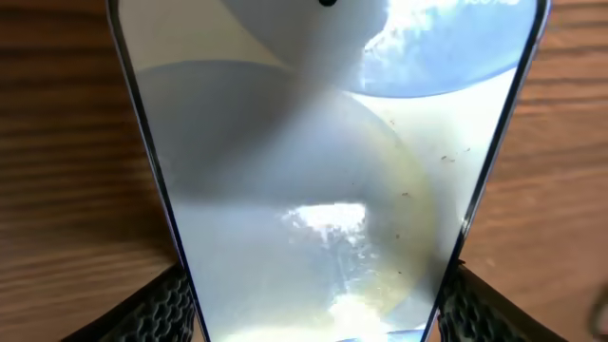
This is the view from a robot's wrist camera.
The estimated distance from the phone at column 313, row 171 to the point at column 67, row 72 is 5 centimeters.
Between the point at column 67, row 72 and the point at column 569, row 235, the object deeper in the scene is the point at column 569, row 235.
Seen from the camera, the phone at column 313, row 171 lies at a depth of 7 centimeters.
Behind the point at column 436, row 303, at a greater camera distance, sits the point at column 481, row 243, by 6 centimeters.
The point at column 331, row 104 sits 6 centimeters from the camera.
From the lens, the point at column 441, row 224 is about 8 centimeters away.
